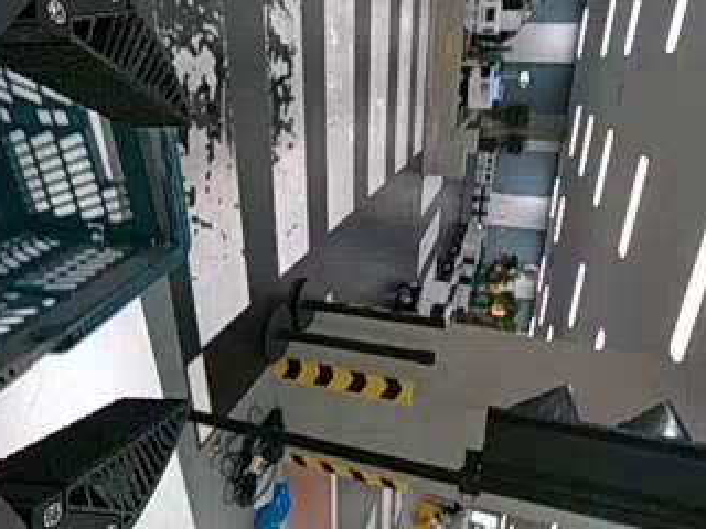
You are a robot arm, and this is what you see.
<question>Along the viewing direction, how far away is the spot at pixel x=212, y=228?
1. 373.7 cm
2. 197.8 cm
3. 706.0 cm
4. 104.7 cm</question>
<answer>2</answer>
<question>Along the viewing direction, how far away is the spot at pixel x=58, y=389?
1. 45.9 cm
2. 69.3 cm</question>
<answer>1</answer>
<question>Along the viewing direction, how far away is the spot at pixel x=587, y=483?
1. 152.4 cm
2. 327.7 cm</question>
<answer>1</answer>
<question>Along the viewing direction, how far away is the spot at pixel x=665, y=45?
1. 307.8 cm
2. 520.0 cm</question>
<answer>2</answer>
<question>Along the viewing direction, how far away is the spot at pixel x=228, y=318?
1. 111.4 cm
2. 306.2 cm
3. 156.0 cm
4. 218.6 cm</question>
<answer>4</answer>
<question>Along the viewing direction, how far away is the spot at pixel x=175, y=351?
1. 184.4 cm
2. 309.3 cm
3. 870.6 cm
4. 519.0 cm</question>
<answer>1</answer>
